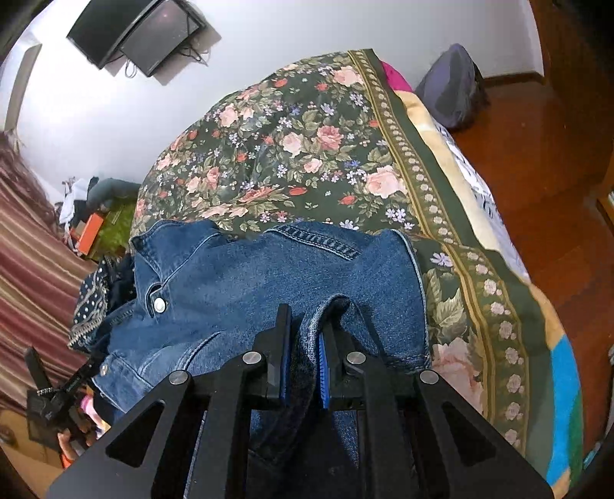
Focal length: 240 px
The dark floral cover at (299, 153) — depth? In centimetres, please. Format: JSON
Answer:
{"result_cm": 40.5}
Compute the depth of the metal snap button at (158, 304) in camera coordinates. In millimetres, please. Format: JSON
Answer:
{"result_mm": 233}
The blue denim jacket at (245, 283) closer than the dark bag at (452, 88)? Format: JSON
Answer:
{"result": true}
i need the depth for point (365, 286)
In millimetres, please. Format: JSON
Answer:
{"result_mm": 131}
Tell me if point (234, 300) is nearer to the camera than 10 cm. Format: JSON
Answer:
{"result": false}
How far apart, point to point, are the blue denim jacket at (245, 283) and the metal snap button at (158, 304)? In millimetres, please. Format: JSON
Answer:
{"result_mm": 138}
